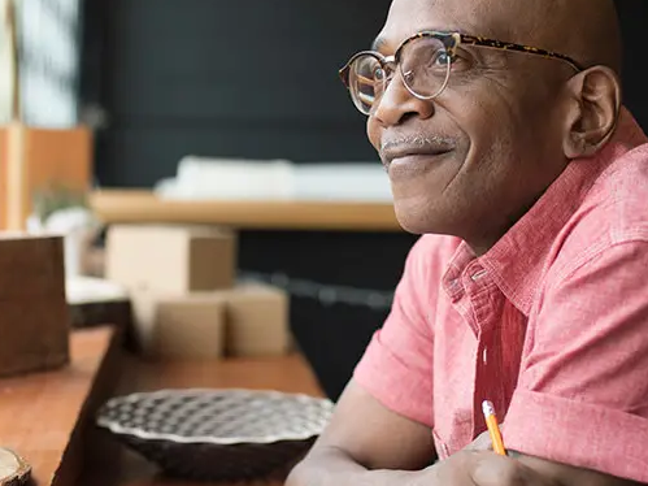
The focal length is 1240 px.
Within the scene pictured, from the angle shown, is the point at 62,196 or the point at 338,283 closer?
the point at 62,196

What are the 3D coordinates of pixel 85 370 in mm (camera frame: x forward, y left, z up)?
(2121, 407, -218)

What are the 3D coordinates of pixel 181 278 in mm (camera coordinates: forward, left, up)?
(3067, 352, -88)

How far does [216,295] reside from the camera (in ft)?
9.93

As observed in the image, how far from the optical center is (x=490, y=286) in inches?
51.9

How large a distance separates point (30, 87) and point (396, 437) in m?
3.46

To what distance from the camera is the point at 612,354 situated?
1.08m

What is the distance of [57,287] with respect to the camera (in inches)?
84.0

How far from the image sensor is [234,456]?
1.78 metres

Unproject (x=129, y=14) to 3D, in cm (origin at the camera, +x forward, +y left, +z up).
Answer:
(713, 112, 131)

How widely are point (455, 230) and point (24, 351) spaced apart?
986mm

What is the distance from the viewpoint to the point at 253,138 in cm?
728

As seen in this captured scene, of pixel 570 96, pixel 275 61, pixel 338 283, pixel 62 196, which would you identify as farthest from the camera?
pixel 275 61

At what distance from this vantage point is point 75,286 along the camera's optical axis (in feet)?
9.47

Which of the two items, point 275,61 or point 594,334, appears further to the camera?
point 275,61

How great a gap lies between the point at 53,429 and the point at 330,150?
5752 millimetres

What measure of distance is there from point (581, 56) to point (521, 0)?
88mm

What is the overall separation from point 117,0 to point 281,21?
95 cm

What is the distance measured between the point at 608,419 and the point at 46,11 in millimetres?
4787

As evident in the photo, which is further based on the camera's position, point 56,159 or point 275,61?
point 275,61

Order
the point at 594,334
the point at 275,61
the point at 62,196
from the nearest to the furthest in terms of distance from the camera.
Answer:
the point at 594,334
the point at 62,196
the point at 275,61

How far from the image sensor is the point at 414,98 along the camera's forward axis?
4.29ft

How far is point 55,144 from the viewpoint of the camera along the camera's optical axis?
11.6 ft
